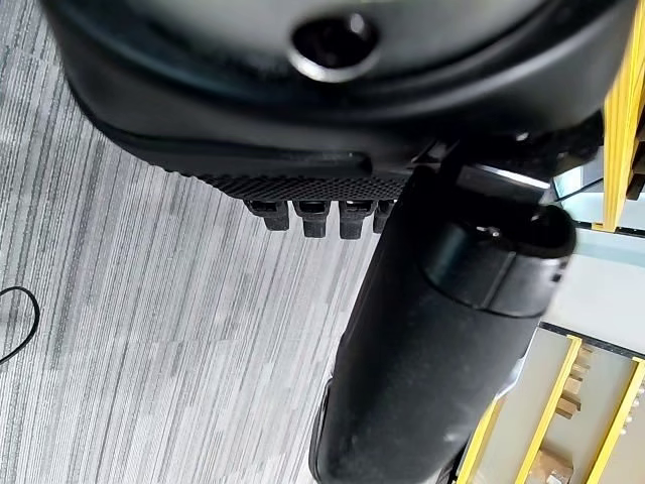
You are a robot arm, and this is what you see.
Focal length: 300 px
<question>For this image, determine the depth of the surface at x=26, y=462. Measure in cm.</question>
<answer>61.2cm.</answer>
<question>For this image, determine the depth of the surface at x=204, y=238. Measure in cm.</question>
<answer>72.8cm.</answer>
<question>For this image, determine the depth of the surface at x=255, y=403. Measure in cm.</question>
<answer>105.6cm.</answer>
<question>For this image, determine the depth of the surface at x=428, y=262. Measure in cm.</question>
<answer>6.9cm.</answer>
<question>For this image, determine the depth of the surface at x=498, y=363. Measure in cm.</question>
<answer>7.4cm.</answer>
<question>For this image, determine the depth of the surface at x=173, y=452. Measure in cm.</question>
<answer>87.4cm.</answer>
